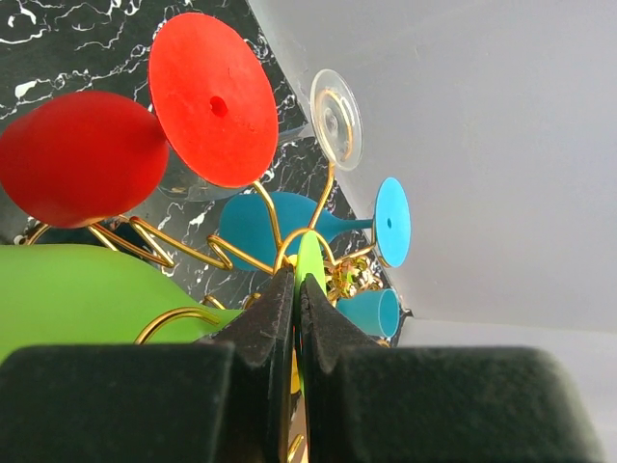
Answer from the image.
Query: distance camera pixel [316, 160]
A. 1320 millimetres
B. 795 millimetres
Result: B.
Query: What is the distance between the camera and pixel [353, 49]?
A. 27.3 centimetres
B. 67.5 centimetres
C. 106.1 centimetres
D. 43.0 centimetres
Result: B.
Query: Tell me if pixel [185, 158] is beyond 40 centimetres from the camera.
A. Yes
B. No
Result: B.
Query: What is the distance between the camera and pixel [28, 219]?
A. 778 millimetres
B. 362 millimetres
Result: B.
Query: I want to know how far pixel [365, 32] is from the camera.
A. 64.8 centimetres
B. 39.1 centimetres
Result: A.
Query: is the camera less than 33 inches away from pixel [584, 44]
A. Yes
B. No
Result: A.
